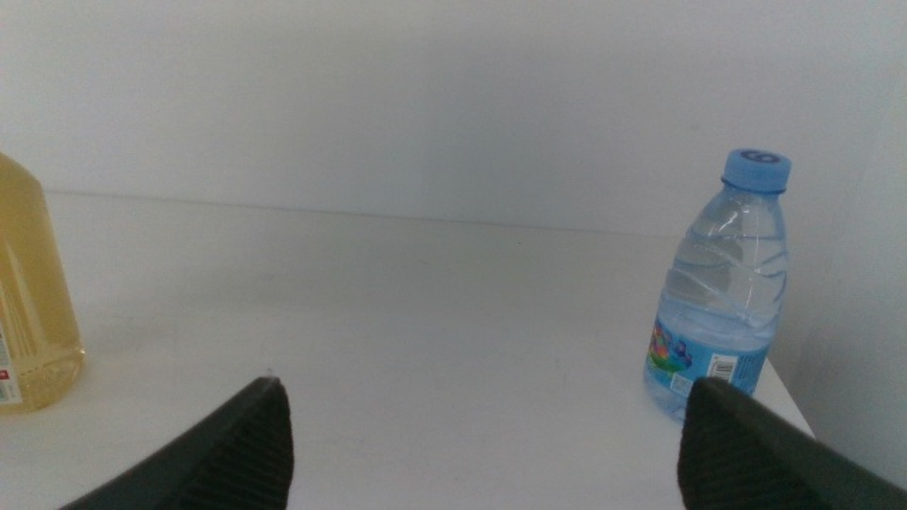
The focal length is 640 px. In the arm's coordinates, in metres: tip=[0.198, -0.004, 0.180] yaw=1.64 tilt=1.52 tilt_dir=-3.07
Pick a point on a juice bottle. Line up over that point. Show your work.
Juice bottle: pixel (29, 299)
Spot straight below the gripper: below the picture
Error right in the picture ≈ -0.238 m
Error up in the picture ≈ 0.218 m
Picture right, in the arm's axes = (cos(yaw), sin(yaw)) = (cos(1.64), sin(1.64)) = (-0.069, 0.998)
Picture up, in the arm's axes = (-sin(yaw), cos(yaw)) = (-0.998, -0.069)
Move = error right · picture right + error up · picture up = -0.238 · (-0.069, 0.998) + 0.218 · (-0.998, -0.069) = (-0.201, -0.253) m
Target = tip + move = (0.198, -0.004) + (-0.201, -0.253) = (-0.003, -0.257) m
Length of the move = √((-0.201)² + (-0.253)²) = 0.323 m
Lined up to begin with (within 0.02 m)? 0.323 ≥ 0.02, so no
